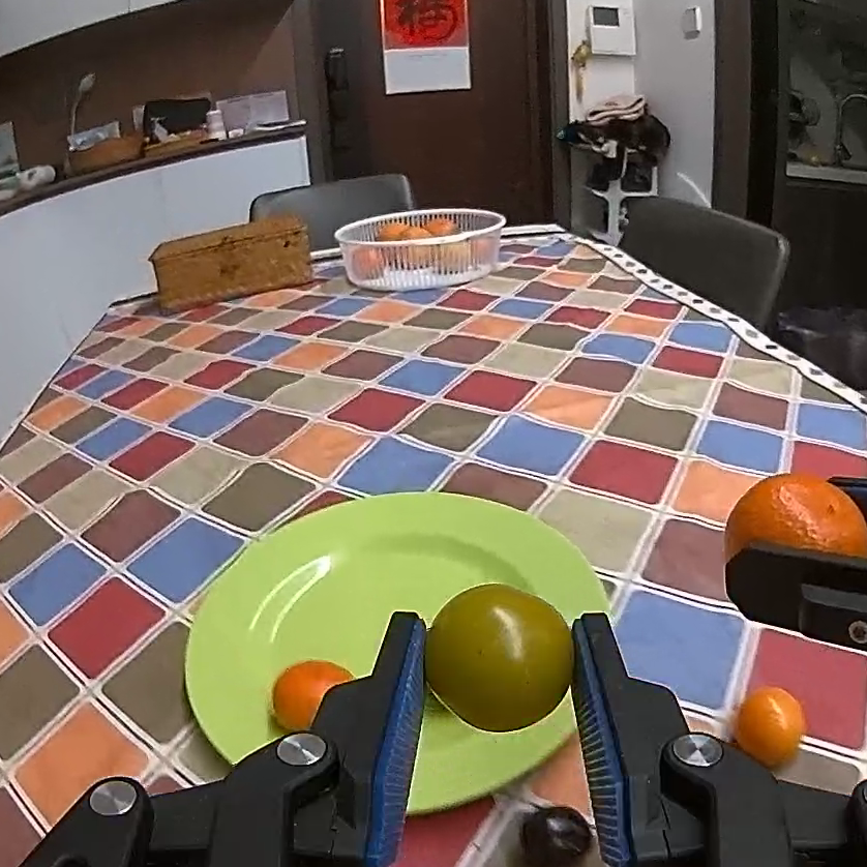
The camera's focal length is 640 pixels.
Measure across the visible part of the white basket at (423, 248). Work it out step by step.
Real span: about 23.3 cm
Edges: (341, 257), (500, 242)
Span in the image = sqrt((500 - 341)^2 + (257 - 242)^2) = 160 px
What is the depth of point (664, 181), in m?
2.086
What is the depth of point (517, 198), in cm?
243.1
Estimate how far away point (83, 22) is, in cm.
123.2
